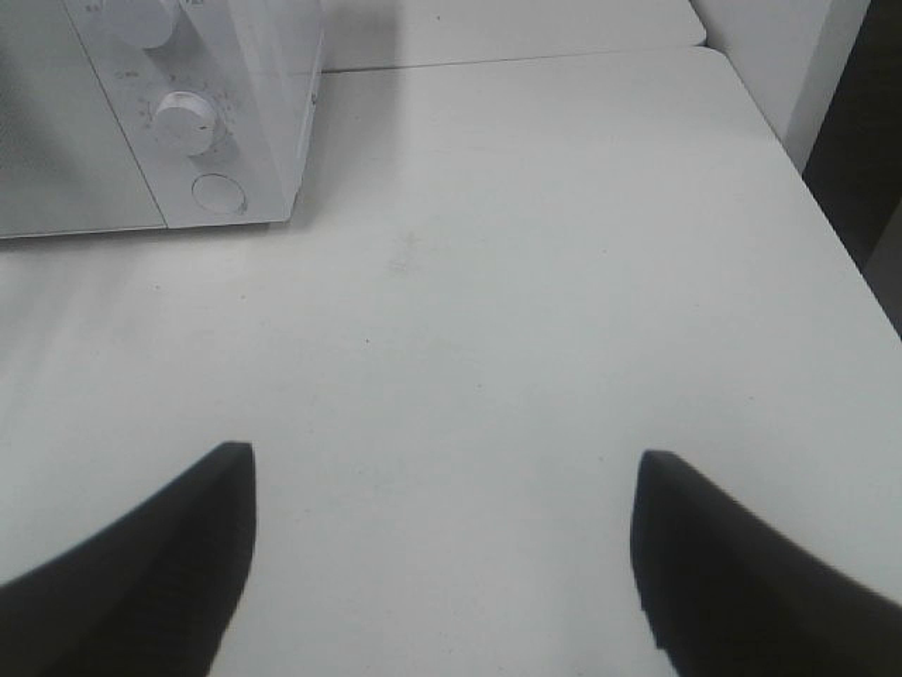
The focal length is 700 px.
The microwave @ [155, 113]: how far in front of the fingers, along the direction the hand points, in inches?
About 14.7 in along the axis.
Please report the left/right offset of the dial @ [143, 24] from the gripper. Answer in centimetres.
16.7 cm left to line up with the dial @ [143, 24].
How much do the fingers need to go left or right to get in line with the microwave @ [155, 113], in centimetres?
From here, 18.2 cm left.
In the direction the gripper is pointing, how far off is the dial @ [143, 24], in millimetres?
Still 334 mm.
